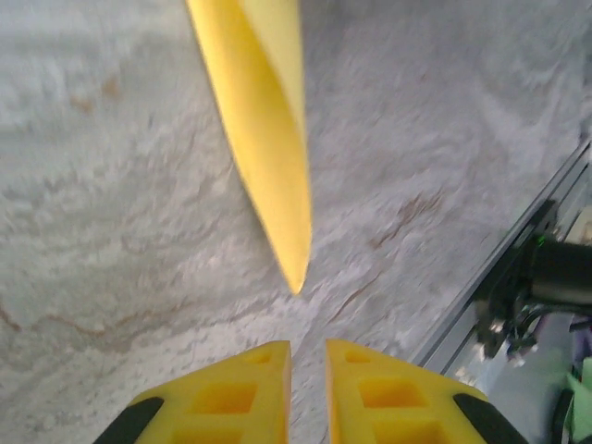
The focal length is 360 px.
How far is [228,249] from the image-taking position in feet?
0.383

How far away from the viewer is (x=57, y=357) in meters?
0.087

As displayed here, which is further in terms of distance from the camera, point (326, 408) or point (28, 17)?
point (326, 408)

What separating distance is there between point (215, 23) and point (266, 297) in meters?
0.088

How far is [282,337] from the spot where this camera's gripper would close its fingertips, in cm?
4.7

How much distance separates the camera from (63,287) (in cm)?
8.6

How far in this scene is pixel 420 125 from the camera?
18.9cm

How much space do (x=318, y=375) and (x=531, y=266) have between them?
0.252 metres

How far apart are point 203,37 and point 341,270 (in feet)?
0.339

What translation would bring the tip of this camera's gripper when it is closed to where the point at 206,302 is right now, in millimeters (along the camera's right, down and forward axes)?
(-31, -10, 21)

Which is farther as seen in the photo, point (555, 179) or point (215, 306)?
point (555, 179)

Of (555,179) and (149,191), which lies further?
(555,179)

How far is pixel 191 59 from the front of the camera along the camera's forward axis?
10.0 cm

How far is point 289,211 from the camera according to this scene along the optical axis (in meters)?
0.124

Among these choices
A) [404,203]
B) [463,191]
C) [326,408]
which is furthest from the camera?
[463,191]

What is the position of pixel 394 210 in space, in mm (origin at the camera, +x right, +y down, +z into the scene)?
(47, -6, 182)

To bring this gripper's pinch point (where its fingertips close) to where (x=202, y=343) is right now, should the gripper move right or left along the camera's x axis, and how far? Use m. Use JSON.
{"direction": "left", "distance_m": 0.032}

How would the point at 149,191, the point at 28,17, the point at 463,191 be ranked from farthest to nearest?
the point at 463,191
the point at 149,191
the point at 28,17

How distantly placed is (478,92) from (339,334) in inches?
7.13

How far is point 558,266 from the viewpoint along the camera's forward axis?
303 millimetres

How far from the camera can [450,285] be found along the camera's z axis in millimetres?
242

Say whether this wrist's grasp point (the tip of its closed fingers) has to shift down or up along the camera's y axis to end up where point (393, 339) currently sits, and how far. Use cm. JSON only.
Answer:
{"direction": "down", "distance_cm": 2.9}

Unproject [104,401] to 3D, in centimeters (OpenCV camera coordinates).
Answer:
(-5.2, 4.8, 9.6)

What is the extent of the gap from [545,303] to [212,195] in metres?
0.326

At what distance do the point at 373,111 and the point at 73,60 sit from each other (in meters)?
0.115

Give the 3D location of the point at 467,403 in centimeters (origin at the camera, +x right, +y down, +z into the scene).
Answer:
(2.8, 3.1, 6.1)

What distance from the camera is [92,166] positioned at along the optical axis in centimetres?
8.7
